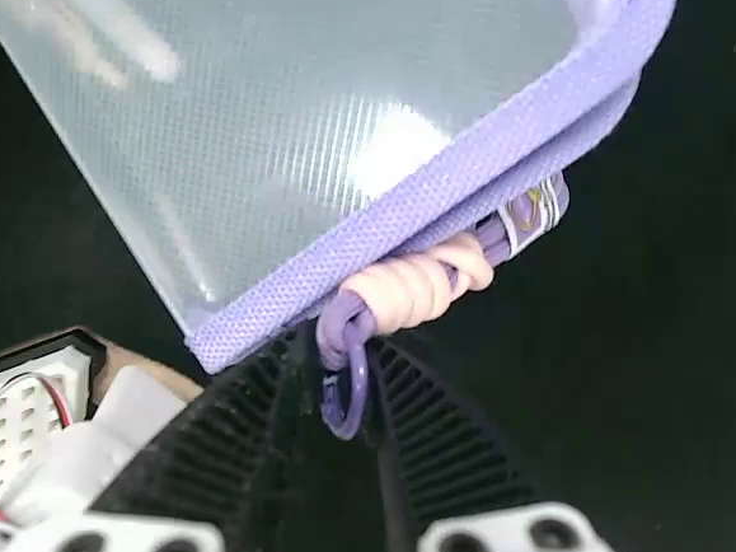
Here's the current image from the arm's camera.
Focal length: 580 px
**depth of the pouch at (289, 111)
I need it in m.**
0.187

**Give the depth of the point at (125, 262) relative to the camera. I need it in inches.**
8.8

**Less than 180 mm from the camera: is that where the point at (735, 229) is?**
No.

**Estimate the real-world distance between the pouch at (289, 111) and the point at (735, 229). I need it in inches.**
7.8

